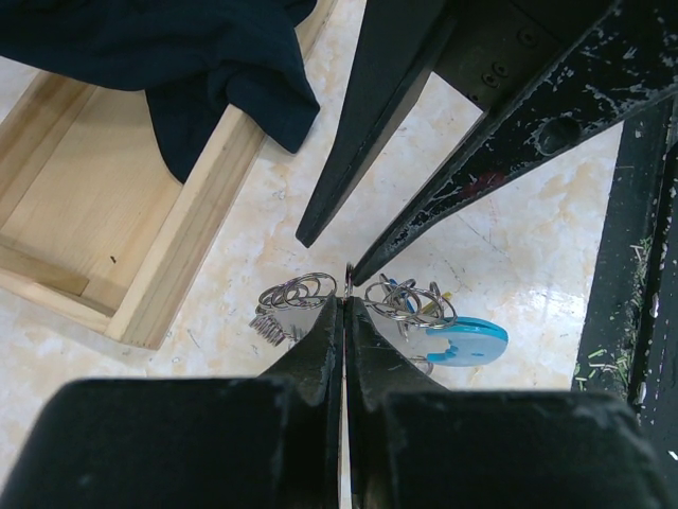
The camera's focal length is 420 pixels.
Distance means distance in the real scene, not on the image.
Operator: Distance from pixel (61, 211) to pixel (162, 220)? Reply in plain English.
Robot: Approximately 4.5 inches.
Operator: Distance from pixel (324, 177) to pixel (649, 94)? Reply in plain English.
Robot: Approximately 3.1 inches.
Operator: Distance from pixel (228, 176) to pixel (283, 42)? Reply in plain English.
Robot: Approximately 4.7 inches.
